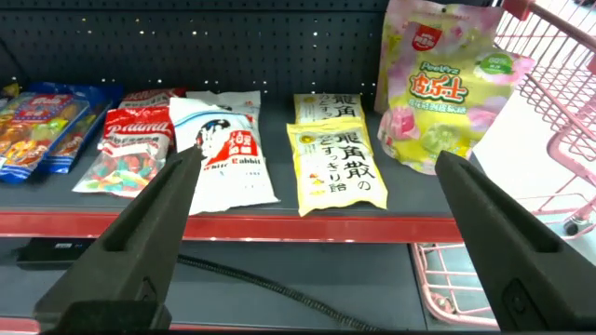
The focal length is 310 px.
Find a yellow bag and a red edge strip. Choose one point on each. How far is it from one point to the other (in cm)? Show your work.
Yellow bag: at (338, 175), depth ≈ 39.0 cm
Red edge strip: at (40, 223), depth ≈ 38.1 cm
Offset across the image ≈ 37.7 cm
Depth offset = 39.0 − 38.1 = 0.9 cm
Distance = √(offset across the image² + depth offset²) = √(37.7² + 0.9²) = 37.7 cm
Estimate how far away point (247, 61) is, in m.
0.49
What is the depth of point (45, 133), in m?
0.43
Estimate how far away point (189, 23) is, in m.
0.46
